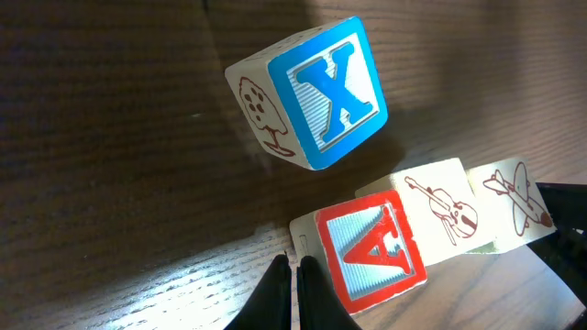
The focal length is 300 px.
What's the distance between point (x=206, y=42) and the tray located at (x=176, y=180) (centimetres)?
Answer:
Tray not found.
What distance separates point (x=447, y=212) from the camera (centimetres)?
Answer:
About 9.5 cm.
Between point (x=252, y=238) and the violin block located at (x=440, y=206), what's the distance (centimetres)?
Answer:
About 6.4 cm.
